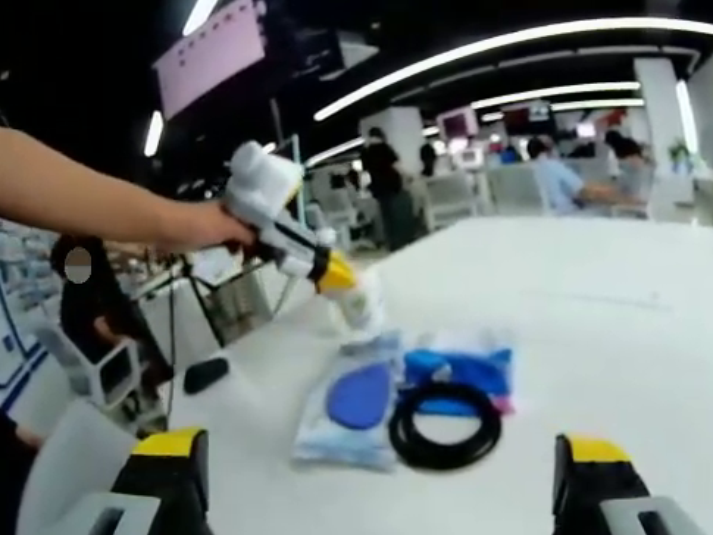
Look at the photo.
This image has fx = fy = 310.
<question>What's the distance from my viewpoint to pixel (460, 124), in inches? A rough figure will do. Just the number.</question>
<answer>123</answer>
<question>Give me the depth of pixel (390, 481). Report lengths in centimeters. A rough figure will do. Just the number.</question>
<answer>22</answer>
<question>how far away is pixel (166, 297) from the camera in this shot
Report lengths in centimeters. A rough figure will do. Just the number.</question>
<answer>153</answer>
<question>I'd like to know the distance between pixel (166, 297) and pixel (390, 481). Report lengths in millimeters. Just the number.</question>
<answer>1708</answer>
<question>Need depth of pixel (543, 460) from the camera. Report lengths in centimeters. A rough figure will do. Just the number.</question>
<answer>19</answer>
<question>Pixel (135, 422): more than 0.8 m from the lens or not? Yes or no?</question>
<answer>Yes</answer>
